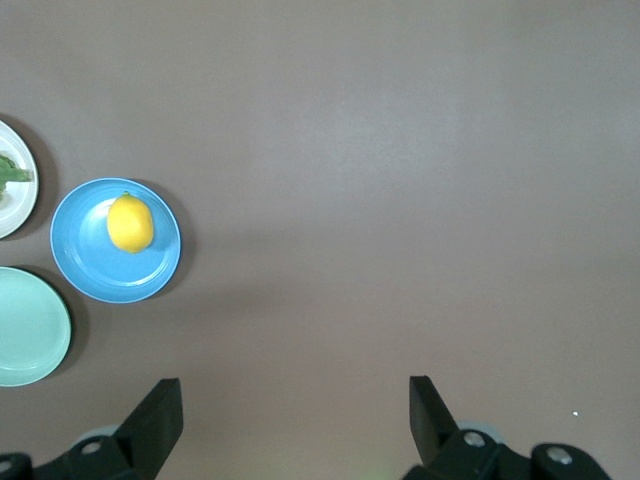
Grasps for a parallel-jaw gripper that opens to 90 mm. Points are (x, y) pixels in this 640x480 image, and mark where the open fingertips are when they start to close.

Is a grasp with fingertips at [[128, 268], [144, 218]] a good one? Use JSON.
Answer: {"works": false, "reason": "finger_hits_object"}

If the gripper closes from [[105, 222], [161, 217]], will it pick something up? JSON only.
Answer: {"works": true}

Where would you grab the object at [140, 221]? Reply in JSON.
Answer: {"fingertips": [[105, 223], [161, 218]]}

